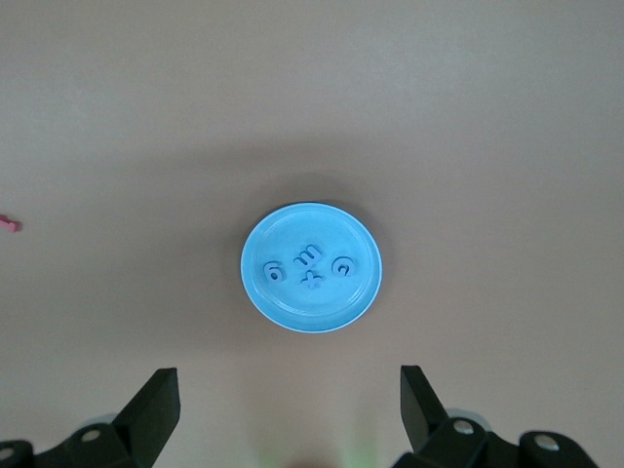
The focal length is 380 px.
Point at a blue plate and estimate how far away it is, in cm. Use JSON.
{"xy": [310, 260], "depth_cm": 53.8}
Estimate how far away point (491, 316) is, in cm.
55.9
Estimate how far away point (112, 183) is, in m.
0.53
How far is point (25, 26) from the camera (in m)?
0.47
